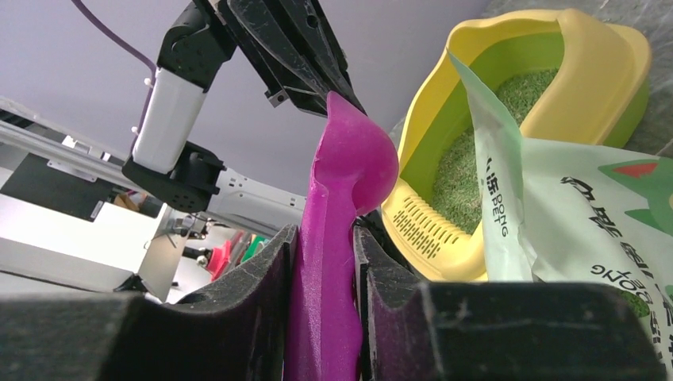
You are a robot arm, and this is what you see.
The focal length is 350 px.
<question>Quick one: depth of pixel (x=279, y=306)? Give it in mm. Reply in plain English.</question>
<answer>Roughly 94 millimeters from the viewpoint.</answer>
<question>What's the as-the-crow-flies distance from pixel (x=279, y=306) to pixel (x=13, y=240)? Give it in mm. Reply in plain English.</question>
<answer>3414 millimeters or so.</answer>
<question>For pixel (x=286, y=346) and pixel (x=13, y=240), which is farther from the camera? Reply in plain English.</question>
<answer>Pixel (x=13, y=240) is further away.</answer>
